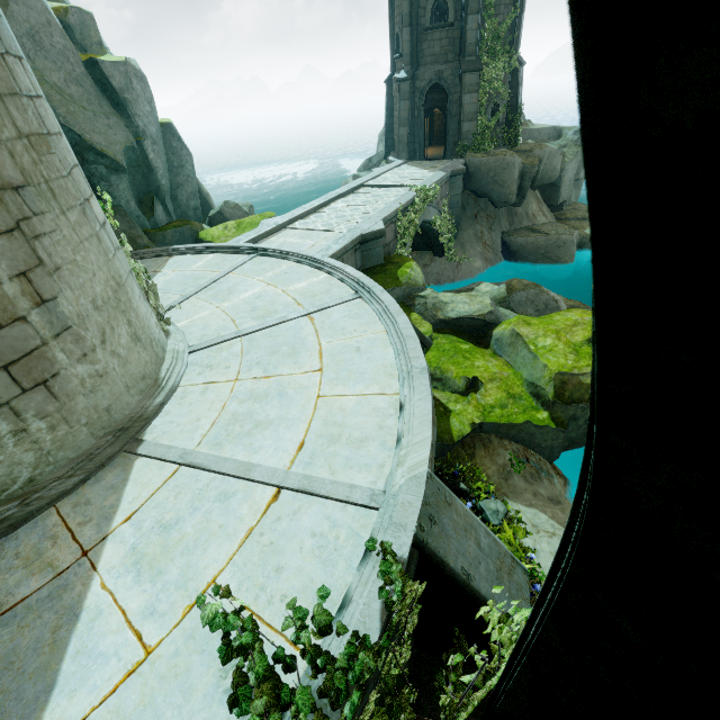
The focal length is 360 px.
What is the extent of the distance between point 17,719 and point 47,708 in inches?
8.6

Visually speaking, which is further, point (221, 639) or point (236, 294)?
point (236, 294)

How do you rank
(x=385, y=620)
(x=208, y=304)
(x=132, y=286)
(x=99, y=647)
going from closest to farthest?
(x=385, y=620) < (x=99, y=647) < (x=132, y=286) < (x=208, y=304)

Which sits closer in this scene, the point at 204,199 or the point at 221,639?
the point at 221,639

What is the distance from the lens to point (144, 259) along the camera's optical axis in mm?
11648

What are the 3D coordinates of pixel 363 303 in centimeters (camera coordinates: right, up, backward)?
(8, 122, -774)

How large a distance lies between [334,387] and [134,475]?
9.51ft

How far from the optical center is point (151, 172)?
43.2 ft

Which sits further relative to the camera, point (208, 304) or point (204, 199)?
point (204, 199)

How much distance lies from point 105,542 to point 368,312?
5.45 meters

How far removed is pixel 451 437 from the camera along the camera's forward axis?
830cm

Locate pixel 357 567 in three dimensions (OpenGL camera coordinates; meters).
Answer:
(-0.03, -1.99, -3.45)

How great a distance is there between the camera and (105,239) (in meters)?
5.29

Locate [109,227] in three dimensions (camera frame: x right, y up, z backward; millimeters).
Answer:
(-3922, 2071, -5641)

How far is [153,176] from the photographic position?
13.3 m

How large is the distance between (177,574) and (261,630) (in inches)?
42.9

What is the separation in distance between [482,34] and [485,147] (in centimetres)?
480

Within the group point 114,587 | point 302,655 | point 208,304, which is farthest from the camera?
point 208,304

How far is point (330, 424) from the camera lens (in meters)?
5.00

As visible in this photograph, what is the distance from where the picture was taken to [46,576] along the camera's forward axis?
3.71 metres

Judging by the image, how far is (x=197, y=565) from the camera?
12.0 ft

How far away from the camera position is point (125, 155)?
1216cm

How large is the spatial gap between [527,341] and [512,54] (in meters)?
17.6
